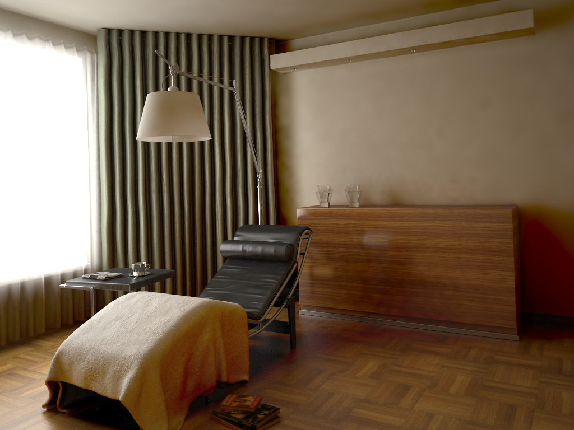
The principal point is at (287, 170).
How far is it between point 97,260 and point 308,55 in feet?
8.34

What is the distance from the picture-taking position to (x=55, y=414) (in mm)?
2480

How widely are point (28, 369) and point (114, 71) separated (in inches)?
93.6

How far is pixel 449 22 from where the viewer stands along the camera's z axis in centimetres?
400

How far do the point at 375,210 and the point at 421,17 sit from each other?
5.45ft

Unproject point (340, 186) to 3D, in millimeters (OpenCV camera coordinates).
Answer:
(484, 147, 4476)

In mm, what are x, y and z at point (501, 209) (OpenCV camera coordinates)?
(1476, 265, 3399)

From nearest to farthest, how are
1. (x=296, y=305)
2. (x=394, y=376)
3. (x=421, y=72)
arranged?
(x=394, y=376) < (x=421, y=72) < (x=296, y=305)

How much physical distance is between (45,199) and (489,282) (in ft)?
11.0

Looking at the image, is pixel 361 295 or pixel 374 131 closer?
pixel 361 295

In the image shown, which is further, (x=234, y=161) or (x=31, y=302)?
(x=234, y=161)

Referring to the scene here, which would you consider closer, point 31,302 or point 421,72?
point 31,302

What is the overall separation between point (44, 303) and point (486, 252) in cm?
327

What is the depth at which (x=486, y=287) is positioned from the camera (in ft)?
11.3

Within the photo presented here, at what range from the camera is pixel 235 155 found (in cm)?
455

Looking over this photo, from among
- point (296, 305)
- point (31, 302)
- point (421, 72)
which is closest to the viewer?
point (31, 302)

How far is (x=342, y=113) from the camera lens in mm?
4465

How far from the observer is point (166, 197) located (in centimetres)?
431

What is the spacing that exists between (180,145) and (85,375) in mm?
2435

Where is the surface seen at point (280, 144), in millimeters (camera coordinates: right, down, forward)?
(-62, -250, 4790)

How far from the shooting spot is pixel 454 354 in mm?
3147

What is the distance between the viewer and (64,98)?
13.1 feet

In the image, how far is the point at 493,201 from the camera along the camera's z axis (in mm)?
3838
